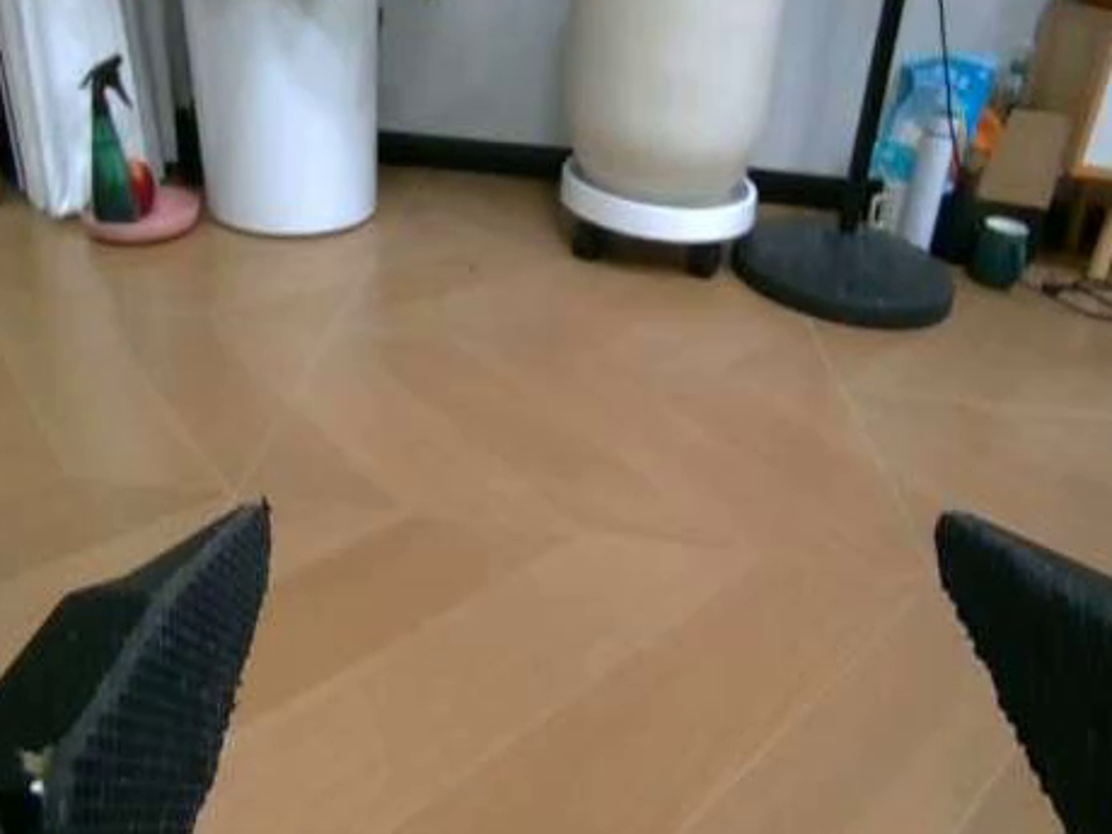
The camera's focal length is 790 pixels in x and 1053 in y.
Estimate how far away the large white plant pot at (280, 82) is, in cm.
146.7
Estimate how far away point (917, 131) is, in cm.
168.3
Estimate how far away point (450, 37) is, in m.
1.85
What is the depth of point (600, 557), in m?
0.86
